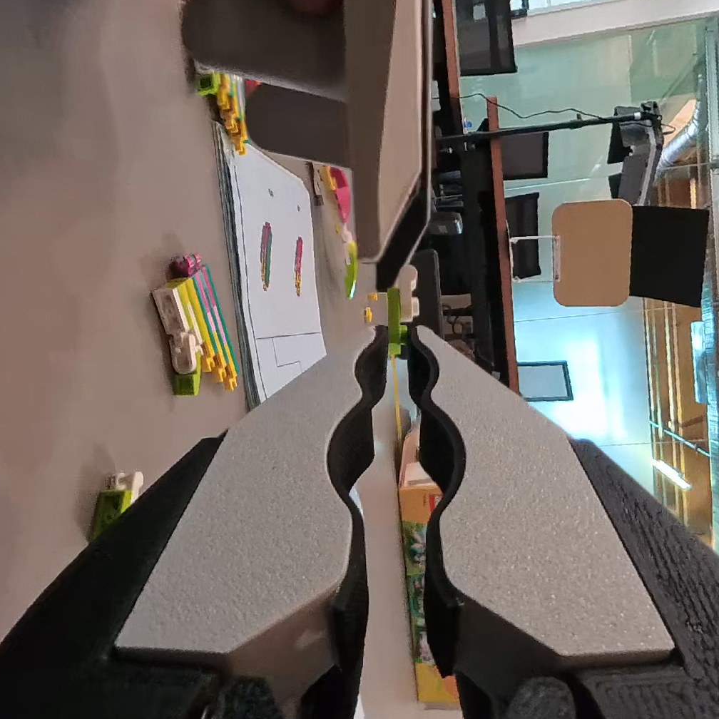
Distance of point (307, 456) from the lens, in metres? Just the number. 0.093
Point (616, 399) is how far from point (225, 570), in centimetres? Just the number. 426.2
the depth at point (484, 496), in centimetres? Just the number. 8.3
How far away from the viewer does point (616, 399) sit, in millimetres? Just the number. 3908
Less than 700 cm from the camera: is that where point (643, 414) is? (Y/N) Y
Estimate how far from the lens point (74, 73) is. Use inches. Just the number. 7.2
